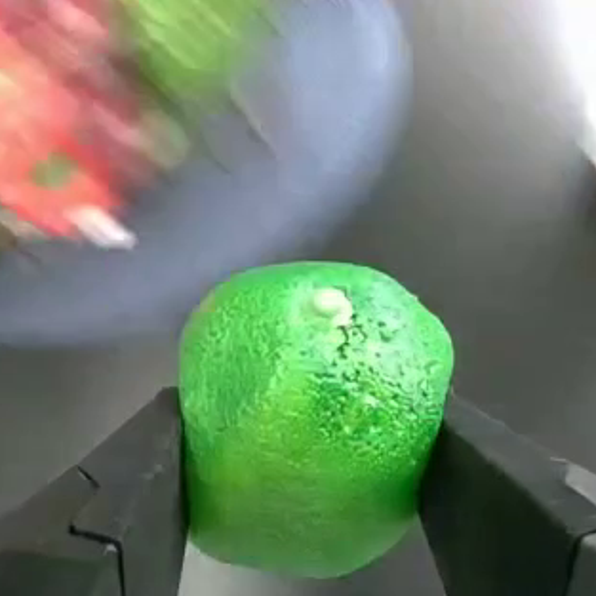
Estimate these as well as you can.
### How wide does the hand have to open to take the yellow-green fruit seen at (313,345)?
A) 1.8 cm B) 3.7 cm
B

### Quick one: depth of the yellow-green fruit seen at (313,345)?
A) 8.3 cm B) 19.1 cm C) 12.6 cm D) 5.5 cm
A

